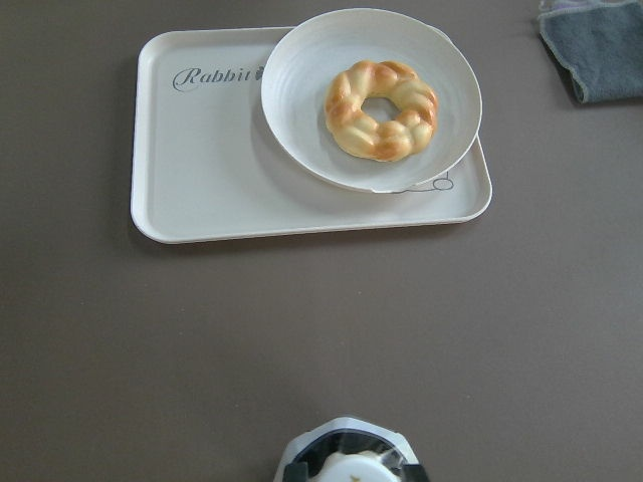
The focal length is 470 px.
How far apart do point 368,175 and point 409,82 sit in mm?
93

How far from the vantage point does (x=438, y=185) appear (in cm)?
41.4

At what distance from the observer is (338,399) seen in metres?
0.34

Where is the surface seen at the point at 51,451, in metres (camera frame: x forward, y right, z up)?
(0.321, -0.186, -0.143)

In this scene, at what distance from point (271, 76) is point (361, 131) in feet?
0.33

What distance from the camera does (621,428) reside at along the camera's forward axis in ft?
1.14

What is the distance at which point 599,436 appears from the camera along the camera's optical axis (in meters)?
0.34

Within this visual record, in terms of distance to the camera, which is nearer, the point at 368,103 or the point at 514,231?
the point at 514,231

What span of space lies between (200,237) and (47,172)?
0.492 ft

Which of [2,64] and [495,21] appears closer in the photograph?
[2,64]

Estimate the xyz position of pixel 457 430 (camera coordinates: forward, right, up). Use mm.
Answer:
(341, 99, -136)

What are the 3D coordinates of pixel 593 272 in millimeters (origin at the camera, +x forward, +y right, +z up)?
(394, 229, -24)

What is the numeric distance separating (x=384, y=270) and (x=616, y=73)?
0.32m

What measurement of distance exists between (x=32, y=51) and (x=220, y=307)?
1.040 feet

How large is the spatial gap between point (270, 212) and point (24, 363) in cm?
21.5

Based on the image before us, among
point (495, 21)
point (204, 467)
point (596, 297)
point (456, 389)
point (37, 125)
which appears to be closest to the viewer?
point (204, 467)

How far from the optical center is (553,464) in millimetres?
336

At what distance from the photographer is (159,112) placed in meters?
0.42

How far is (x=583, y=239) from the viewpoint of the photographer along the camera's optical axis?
405mm

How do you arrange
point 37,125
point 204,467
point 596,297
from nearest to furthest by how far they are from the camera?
point 204,467 → point 596,297 → point 37,125

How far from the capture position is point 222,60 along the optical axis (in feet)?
1.48

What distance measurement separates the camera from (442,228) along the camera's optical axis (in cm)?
40.1

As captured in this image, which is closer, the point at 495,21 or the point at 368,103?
the point at 368,103
